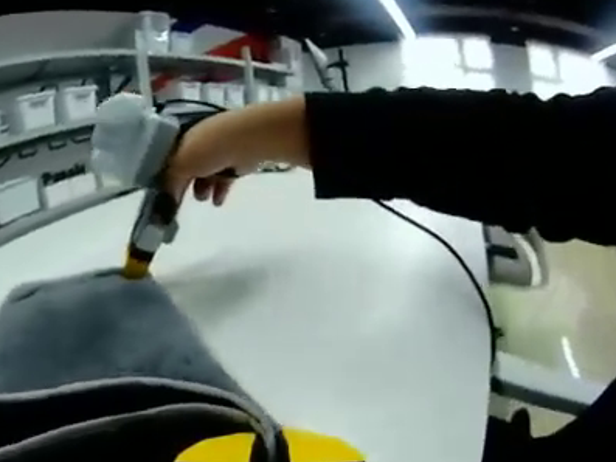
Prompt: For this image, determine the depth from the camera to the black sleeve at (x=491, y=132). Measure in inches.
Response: 9.3 in.

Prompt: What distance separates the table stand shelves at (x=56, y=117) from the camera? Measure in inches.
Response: 67.2 in.

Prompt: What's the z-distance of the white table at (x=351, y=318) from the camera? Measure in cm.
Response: 25.8 cm.

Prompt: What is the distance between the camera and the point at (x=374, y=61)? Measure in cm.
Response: 545.4 cm.

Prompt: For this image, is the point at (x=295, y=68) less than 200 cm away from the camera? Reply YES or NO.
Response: NO.

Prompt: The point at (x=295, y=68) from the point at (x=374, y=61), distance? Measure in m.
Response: 1.640 m.

